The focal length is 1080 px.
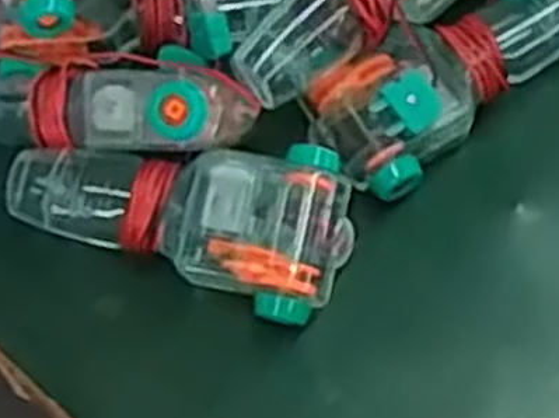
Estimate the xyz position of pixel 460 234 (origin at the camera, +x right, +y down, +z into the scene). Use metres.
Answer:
(0.071, 0.010, 0.424)

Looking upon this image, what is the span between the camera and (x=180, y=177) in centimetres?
39.7

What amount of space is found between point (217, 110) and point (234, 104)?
0.037ft

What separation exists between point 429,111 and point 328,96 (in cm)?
4.4

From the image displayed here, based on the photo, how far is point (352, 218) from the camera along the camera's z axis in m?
0.410

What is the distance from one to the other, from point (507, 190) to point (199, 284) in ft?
0.427

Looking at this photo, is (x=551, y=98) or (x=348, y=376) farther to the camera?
(x=551, y=98)

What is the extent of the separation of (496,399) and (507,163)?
95mm

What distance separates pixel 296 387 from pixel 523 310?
9.5 centimetres

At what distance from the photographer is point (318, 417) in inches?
15.59

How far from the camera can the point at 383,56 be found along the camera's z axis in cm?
43.1

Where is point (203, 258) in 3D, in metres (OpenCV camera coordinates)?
(-0.028, 0.018, 0.398)

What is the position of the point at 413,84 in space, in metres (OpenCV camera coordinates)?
(0.051, -0.047, 0.404)

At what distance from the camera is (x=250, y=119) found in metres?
0.410

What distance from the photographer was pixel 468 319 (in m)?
0.416

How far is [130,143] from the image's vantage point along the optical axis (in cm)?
40.2

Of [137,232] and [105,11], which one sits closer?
[137,232]

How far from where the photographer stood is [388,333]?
411mm

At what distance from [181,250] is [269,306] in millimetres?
38

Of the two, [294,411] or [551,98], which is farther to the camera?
[551,98]

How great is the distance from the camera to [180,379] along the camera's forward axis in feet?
1.321
